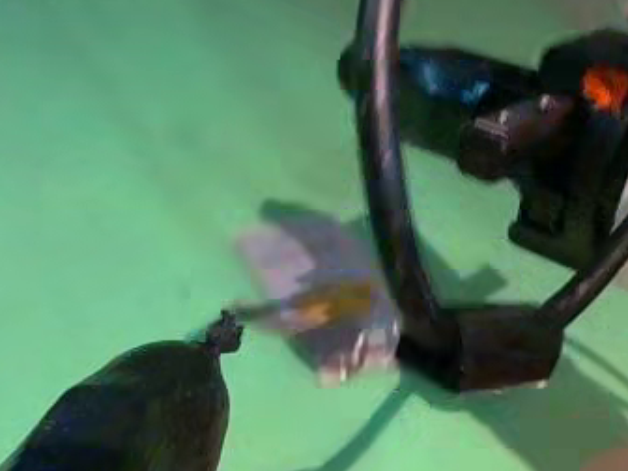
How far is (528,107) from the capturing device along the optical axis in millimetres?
181

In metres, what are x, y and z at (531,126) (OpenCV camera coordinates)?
(0.051, -0.026, 0.179)

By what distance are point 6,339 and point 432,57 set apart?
16.5 cm

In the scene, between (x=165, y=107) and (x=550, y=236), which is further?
(x=165, y=107)

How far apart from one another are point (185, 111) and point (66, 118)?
0.06 meters

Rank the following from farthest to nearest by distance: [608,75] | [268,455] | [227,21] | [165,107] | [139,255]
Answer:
[227,21] > [165,107] > [139,255] > [268,455] > [608,75]

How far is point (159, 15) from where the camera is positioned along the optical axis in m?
0.45

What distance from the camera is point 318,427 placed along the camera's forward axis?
0.868ft

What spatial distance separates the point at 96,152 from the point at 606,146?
0.762 feet

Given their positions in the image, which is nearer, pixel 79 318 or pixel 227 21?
pixel 79 318

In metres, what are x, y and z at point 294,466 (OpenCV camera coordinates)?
(-0.006, 0.077, 0.251)

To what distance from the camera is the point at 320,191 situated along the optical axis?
14.47 inches

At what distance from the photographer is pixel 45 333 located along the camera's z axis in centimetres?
26.7

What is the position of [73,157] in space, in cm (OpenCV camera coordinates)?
(-10.0, -3.2, 33.9)

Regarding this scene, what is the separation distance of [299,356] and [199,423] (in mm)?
197

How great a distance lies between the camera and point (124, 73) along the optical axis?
1.296 ft

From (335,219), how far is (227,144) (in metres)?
0.07

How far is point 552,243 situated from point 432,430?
0.10 metres

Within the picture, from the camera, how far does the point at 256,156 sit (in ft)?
1.23

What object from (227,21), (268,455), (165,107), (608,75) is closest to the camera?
(608,75)

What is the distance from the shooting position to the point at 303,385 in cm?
27.6

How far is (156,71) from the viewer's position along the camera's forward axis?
40.4 centimetres
